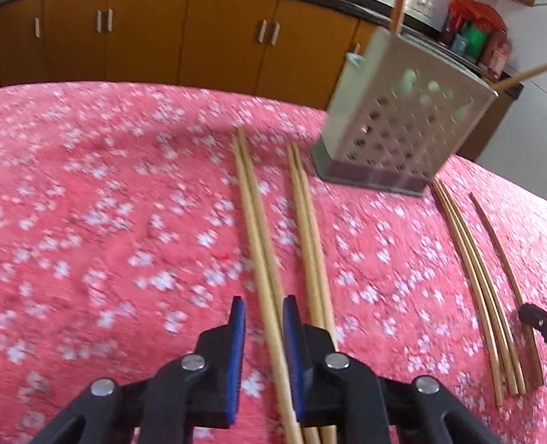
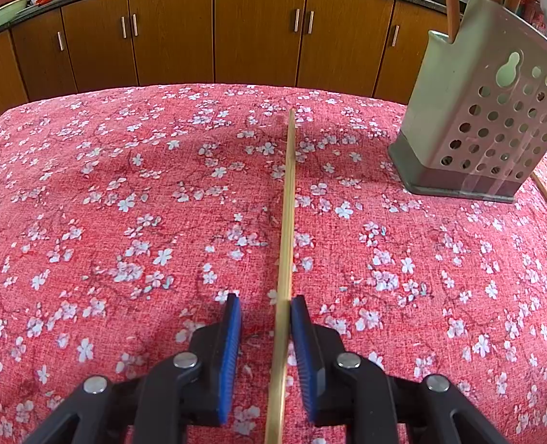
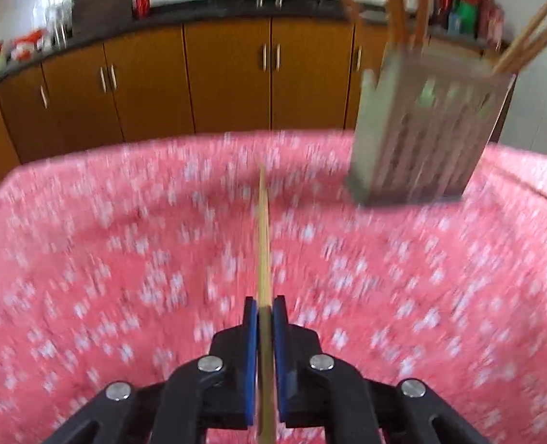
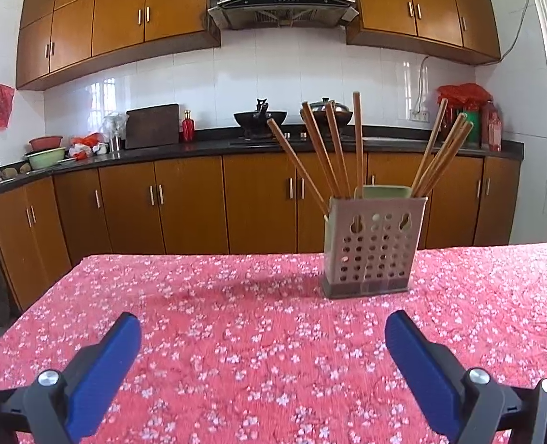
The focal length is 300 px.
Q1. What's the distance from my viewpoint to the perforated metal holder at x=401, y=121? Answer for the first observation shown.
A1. The camera is 22.4 cm from the perforated metal holder at x=401, y=121.

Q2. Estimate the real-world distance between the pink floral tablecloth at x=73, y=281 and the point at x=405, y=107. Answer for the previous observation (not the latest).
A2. My estimate is 28.5 cm.

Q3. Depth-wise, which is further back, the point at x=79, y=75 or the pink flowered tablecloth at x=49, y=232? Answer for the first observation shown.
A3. I'd go with the point at x=79, y=75.

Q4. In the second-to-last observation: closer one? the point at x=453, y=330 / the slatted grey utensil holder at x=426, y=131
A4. The point at x=453, y=330, I think.

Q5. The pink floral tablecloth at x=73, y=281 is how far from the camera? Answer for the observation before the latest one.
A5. The pink floral tablecloth at x=73, y=281 sits about 19.0 cm away.

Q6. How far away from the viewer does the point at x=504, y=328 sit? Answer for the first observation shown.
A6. Roughly 19.7 cm from the viewpoint.

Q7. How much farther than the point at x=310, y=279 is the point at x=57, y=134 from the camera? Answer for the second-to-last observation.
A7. Close to 107.5 cm.

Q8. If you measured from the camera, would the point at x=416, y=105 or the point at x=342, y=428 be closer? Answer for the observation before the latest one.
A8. The nearer one is the point at x=342, y=428.

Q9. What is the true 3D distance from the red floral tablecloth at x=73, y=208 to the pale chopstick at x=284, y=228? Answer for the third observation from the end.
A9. They're about 13.5 cm apart.

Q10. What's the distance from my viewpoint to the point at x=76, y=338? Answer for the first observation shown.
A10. 12.1 cm from the camera.

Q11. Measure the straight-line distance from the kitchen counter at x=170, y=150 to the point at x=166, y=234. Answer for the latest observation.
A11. Around 48.7 cm, point to point.

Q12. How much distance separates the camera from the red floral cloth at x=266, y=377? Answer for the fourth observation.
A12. Maybe 26.6 cm.

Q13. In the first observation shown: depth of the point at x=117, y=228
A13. Estimated at 17.4 cm.

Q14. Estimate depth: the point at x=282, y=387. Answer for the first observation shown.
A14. Depth: 13.6 cm.

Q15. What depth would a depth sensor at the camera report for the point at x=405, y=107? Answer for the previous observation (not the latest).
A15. 19.3 cm, roughly.

